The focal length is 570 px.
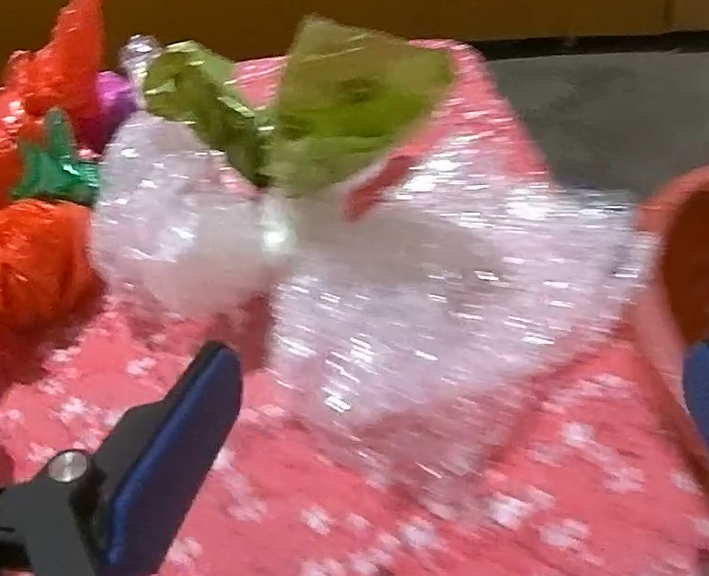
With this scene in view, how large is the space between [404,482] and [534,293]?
94mm

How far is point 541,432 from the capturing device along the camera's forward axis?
19.5 centimetres

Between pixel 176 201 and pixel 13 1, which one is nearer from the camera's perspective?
pixel 176 201

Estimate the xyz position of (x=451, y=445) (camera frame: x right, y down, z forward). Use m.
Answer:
(0.033, 0.057, 0.198)

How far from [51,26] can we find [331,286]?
182.7 centimetres

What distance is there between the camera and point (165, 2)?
1487mm

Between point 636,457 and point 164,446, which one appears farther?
point 636,457

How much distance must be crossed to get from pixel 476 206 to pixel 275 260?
97 millimetres

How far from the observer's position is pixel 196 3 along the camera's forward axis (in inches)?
58.90

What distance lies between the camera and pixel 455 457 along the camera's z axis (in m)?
0.194

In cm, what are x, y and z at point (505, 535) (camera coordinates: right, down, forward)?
(4.5, 8.3, 16.9)

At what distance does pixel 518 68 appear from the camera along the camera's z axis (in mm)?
1580

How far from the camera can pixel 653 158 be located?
1161 mm

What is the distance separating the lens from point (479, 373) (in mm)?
183

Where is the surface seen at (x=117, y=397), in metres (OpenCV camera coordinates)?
(-0.106, 0.051, 0.234)

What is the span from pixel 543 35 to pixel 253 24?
0.902 m

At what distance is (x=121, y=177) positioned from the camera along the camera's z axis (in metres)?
0.278

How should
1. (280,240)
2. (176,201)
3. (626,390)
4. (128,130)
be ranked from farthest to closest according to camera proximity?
(128,130) → (280,240) → (176,201) → (626,390)

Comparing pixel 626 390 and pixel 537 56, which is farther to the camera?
pixel 537 56

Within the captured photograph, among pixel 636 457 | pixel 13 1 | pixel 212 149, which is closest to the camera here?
pixel 636 457

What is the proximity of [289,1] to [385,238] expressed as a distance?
1509 mm

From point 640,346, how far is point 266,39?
162.0 centimetres

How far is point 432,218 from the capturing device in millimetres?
253
